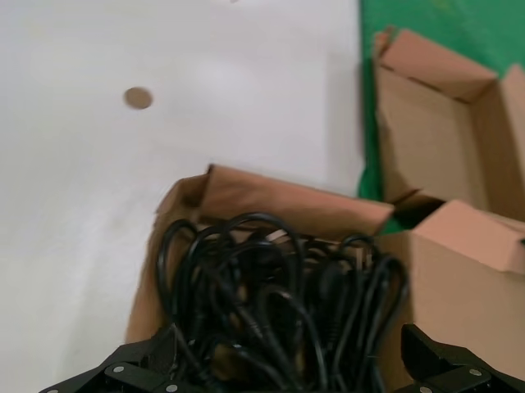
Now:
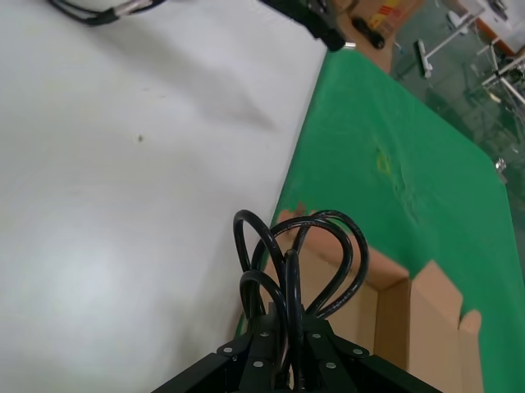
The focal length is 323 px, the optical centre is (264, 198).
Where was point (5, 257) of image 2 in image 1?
[178, 97]
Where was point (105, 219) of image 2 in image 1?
[235, 64]
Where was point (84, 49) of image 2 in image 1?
out of view
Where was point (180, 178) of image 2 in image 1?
[277, 29]
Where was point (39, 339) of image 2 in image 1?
[228, 150]
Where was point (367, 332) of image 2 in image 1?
[467, 136]
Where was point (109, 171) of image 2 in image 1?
[221, 29]
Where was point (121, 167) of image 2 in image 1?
[229, 25]
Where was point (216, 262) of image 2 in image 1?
[330, 90]
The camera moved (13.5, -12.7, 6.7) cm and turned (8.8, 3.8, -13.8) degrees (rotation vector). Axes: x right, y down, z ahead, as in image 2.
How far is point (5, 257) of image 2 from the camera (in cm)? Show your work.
In image 1: (178, 97)
Lens distortion: small
Corrected for the turn = (178, 97) rotated by (-8.8, -3.8, 13.8) degrees = (179, 128)
Disparity in x = 179 - 5 = 174 px
Pixels from centre = 179 - 264 = -85 px
Depth = (focal length * move right - pixels from centre * move ahead) / disparity = (323 * 13.5 - (-85) * 6.7) / 174 = (4360.5 - (-569.5)) / 174 = 4930 / 174 = 28.3 cm
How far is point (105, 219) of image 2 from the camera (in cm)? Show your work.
In image 1: (235, 64)
Lens distortion: small
Corrected for the turn = (235, 64) rotated by (-8.8, -3.8, 13.8) degrees = (241, 113)
Disparity in x = 241 - 105 = 136 px
Pixels from centre = 241 - 264 = -23 px
Depth = (focal length * move right - pixels from centre * move ahead) / disparity = (323 * 13.5 - (-23) * 6.7) / 136 = (4360.5 - (-154.1)) / 136 = 4514.6 / 136 = 33.2 cm
